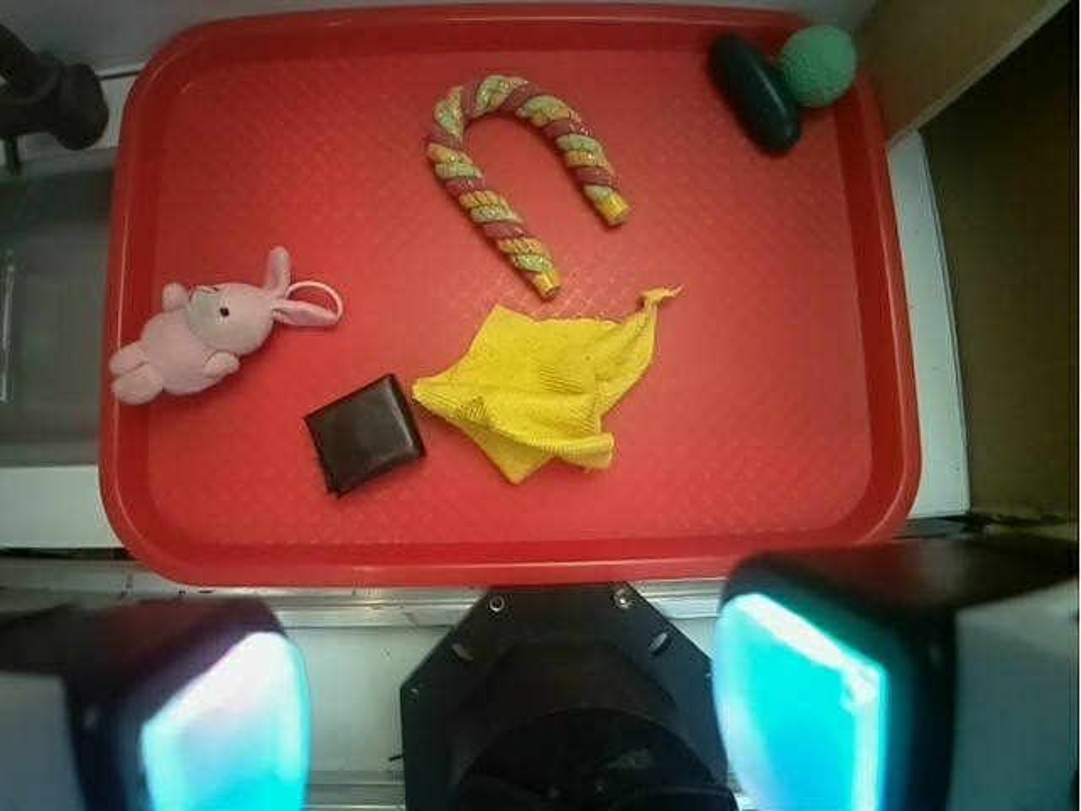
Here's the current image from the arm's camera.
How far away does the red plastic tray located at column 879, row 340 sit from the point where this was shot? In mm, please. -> about 279 mm
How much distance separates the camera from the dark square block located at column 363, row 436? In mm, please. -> about 255 mm
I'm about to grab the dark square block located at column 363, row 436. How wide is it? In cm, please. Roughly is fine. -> about 5 cm
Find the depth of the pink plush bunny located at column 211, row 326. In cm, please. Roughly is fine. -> about 25 cm
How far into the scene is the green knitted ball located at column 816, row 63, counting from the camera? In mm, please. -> about 272 mm
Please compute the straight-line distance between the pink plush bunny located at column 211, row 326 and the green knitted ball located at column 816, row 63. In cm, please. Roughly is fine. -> about 33 cm
